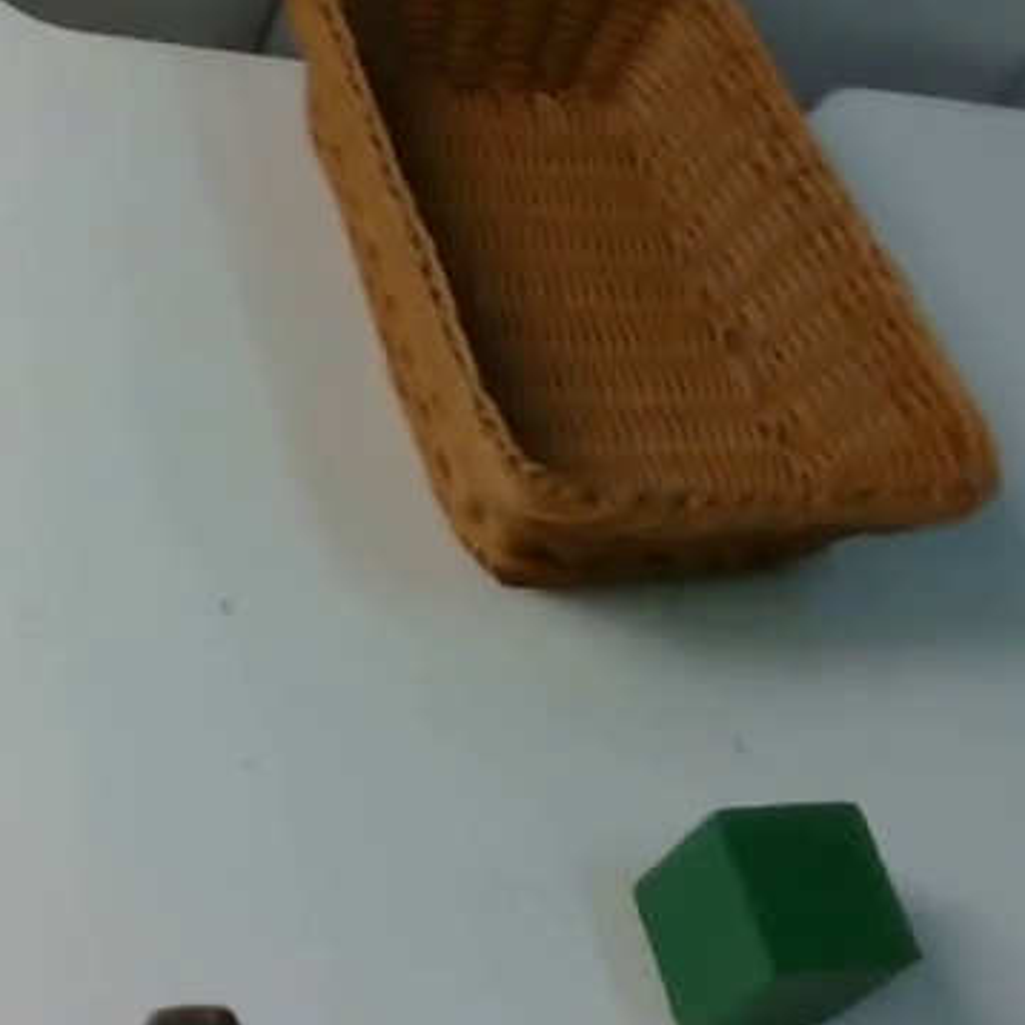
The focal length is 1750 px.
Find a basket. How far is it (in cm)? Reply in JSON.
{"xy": [662, 513], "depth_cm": 52.6}
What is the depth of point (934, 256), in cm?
77.6
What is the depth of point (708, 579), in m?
0.612
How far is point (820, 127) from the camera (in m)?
0.808
